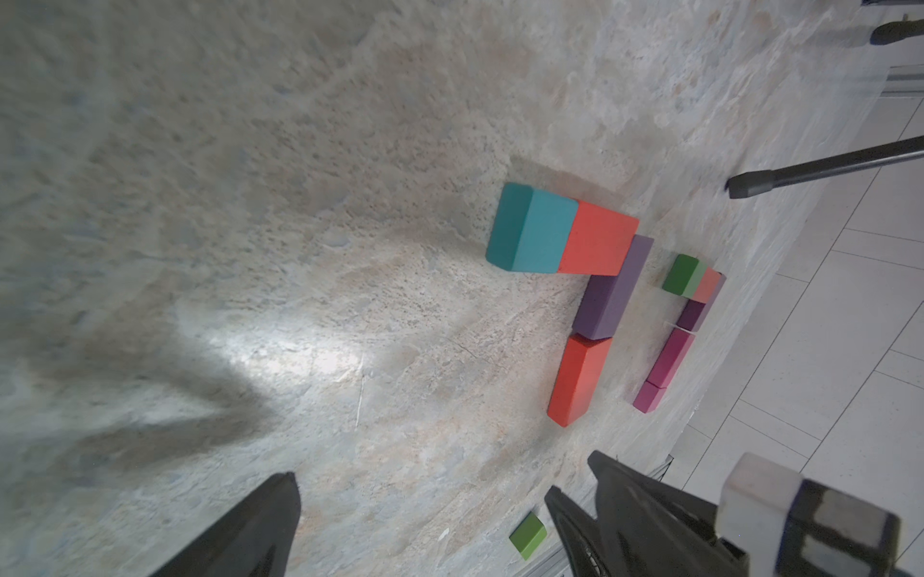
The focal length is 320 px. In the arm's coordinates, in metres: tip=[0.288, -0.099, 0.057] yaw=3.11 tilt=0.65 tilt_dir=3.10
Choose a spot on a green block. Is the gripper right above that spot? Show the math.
Green block: at (527, 537)
Going straight down, the gripper lands at: (381, 397)
Offset right in the image ≈ 0.112 m
Offset up in the image ≈ -0.206 m
Image right, in the arm's axes = (cos(yaw), sin(yaw)) = (cos(3.11), sin(3.11)) = (-1.000, 0.032)
Image up, in the arm's axes = (-sin(yaw), cos(yaw)) = (-0.032, -1.000)
Move = offset right · image right + offset up · image up = 0.112 · (-1.000, 0.032) + (-0.206) · (-0.032, -1.000) = (-0.105, 0.210) m
New position = tip + move = (0.288, -0.099) + (-0.105, 0.210) = (0.183, 0.111) m
Length of the move = √((-0.105)² + 0.210²) = 0.235 m
Lined up (within 0.02 m)? 0.235 ≥ 0.02, so no
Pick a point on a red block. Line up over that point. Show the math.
Red block: at (585, 353)
Going straight down, the gripper lands at: (381, 397)
Offset right in the image ≈ 0.124 m
Offset up in the image ≈ -0.026 m (as if seen from straight overhead; perspective puts the point's pixel above the landing spot)
Image right, in the arm's axes = (cos(yaw), sin(yaw)) = (cos(3.11), sin(3.11)) = (-1.000, 0.032)
Image up, in the arm's axes = (-sin(yaw), cos(yaw)) = (-0.032, -1.000)
Move = offset right · image right + offset up · image up = 0.124 · (-1.000, 0.032) + (-0.026) · (-0.032, -1.000) = (-0.123, 0.030) m
New position = tip + move = (0.288, -0.099) + (-0.123, 0.030) = (0.165, -0.069) m
Length of the move = √((-0.123)² + 0.030²) = 0.127 m
Lined up before the move (within 0.02 m)? 0.127 ≥ 0.02, so no
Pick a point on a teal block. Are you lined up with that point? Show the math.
Teal block: at (534, 219)
Going straight down, the gripper lands at: (381, 397)
Offset right in the image ≈ 0.059 m
Offset up in the image ≈ 0.059 m
Image right, in the arm's axes = (cos(yaw), sin(yaw)) = (cos(3.11), sin(3.11)) = (-1.000, 0.032)
Image up, in the arm's axes = (-sin(yaw), cos(yaw)) = (-0.032, -1.000)
Move = offset right · image right + offset up · image up = 0.059 · (-1.000, 0.032) + 0.059 · (-0.032, -1.000) = (-0.061, -0.057) m
New position = tip + move = (0.288, -0.099) + (-0.061, -0.057) = (0.227, -0.156) m
Length of the move = √((-0.061)² + (-0.057)²) = 0.083 m
Lined up (within 0.02 m)? 0.083 ≥ 0.02, so no
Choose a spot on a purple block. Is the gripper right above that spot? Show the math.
Purple block: at (608, 293)
Going straight down, the gripper lands at: (381, 397)
Offset right in the image ≈ 0.131 m
Offset up in the image ≈ 0.010 m
Image right, in the arm's axes = (cos(yaw), sin(yaw)) = (cos(3.11), sin(3.11)) = (-1.000, 0.032)
Image up, in the arm's axes = (-sin(yaw), cos(yaw)) = (-0.032, -1.000)
Move = offset right · image right + offset up · image up = 0.131 · (-1.000, 0.032) + 0.010 · (-0.032, -1.000) = (-0.131, -0.006) m
New position = tip + move = (0.288, -0.099) + (-0.131, -0.006) = (0.157, -0.105) m
Length of the move = √((-0.131)² + (-0.006)²) = 0.131 m
Lined up (within 0.02 m)? 0.131 ≥ 0.02, so no
